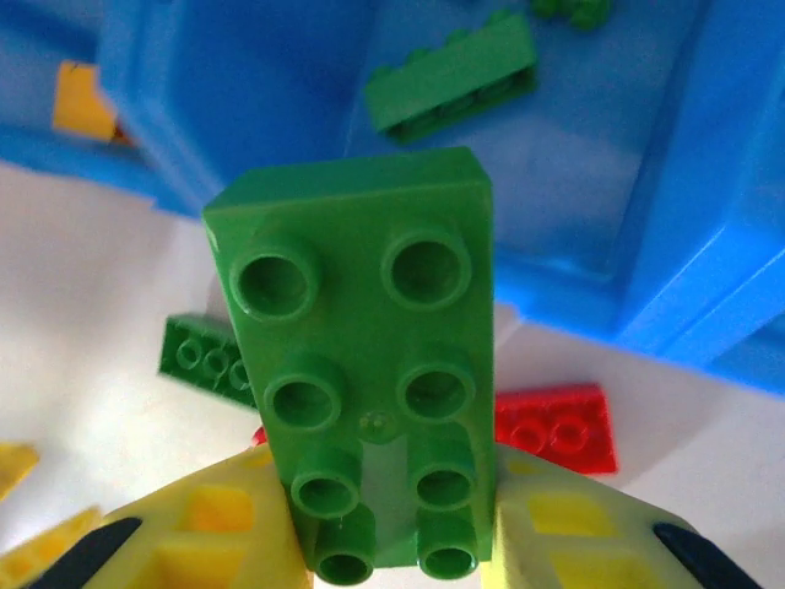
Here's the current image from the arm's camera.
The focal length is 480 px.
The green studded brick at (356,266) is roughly 33 mm across.
